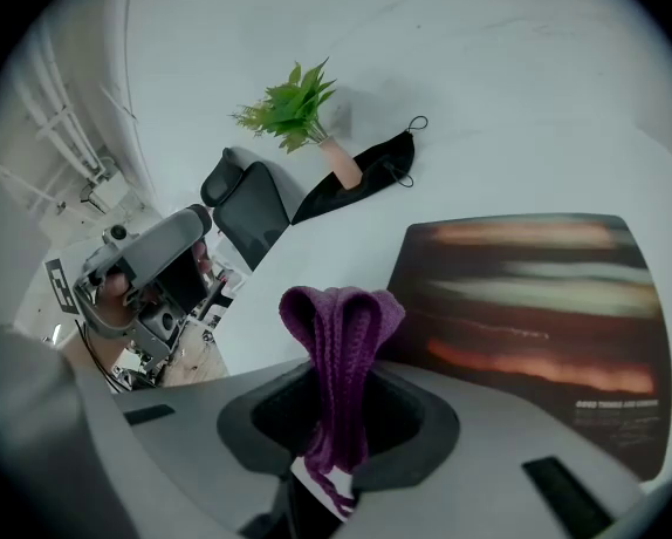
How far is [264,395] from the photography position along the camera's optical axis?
63 millimetres

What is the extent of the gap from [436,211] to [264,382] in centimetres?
24.1

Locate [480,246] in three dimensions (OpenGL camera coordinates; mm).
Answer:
(128, 20, -129)

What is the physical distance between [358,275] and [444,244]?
10.2 centimetres

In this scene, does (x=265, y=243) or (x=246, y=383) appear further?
(x=265, y=243)

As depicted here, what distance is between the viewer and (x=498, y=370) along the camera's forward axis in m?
0.07

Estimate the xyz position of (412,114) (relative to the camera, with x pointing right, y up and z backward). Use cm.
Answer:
(17.2, 35.9, -30.7)

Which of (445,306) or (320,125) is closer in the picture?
(445,306)

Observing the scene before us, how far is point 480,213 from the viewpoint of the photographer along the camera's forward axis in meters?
0.15

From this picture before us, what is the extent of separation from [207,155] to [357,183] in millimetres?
927

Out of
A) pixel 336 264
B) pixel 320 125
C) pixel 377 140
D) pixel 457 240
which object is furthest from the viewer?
pixel 377 140

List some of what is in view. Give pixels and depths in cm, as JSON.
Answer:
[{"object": "cloth", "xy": [342, 333], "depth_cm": 9.3}]

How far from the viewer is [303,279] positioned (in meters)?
0.28

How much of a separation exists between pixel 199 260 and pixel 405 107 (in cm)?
48.6

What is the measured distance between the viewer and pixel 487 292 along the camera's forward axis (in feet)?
0.35

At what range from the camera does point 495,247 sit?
118 mm

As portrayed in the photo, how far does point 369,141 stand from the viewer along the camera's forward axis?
0.41 m

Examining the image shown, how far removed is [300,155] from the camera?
1.823 ft
